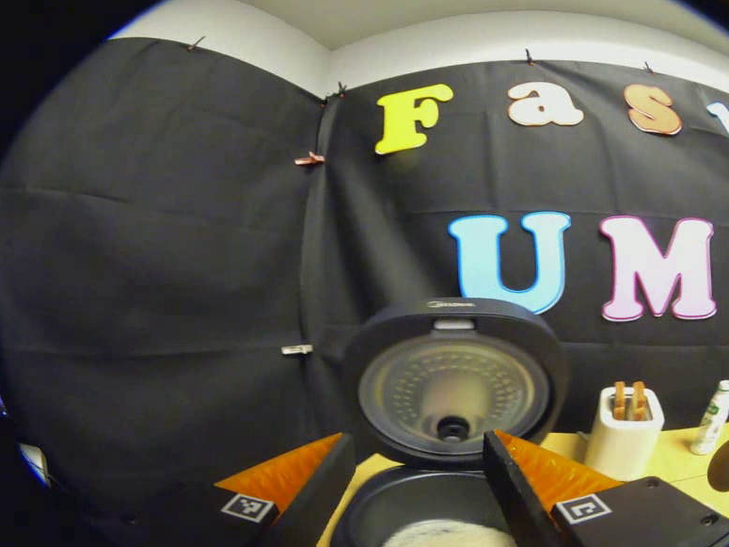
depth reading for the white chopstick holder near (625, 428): 290 mm
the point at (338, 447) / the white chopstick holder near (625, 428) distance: 507 mm
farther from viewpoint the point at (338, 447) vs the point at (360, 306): the point at (360, 306)
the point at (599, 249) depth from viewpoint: 593 mm
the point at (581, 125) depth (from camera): 618 mm
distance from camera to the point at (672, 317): 452 mm
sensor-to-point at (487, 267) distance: 761 mm
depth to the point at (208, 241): 756 mm
